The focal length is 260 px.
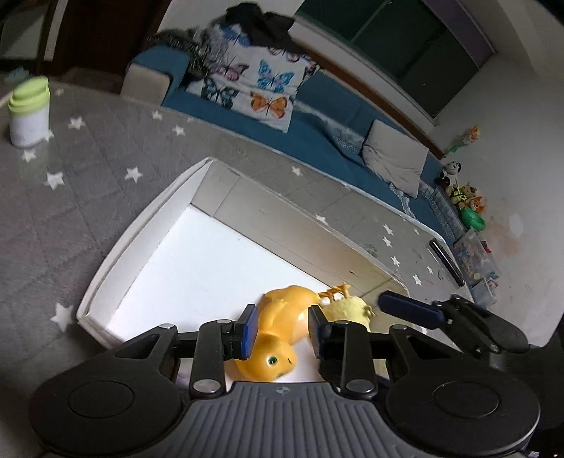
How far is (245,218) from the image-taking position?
277 mm

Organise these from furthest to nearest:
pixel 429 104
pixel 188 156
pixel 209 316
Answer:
pixel 429 104 > pixel 188 156 > pixel 209 316

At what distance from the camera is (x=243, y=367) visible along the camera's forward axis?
18.1 centimetres

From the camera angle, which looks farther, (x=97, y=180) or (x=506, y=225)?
(x=506, y=225)

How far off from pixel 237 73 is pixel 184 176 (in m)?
1.284

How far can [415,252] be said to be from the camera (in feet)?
1.807

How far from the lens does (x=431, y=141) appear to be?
2.290m

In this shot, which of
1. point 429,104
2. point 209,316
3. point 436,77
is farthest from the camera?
point 429,104

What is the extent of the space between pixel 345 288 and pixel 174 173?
0.806 feet

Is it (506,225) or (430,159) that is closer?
(506,225)

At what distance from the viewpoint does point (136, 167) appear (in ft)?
0.889

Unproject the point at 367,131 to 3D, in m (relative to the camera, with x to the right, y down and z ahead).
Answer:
(0.630, -0.883, 1.781)

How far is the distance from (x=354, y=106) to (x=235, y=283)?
181.9cm

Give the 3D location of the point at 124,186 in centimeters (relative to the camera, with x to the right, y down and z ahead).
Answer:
(-17.8, -6.8, 24.7)

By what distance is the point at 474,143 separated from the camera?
1.958 meters

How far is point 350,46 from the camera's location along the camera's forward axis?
71.94 inches

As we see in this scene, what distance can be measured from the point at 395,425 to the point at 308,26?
2413mm

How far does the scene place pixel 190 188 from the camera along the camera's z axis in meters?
0.231

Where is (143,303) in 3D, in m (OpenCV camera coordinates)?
(-0.116, 0.046, 0.191)

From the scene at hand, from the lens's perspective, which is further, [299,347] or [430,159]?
[430,159]

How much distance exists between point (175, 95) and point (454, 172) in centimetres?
242.1

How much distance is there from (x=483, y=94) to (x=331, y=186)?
290.4 cm

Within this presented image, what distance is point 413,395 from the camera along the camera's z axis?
0.052 meters
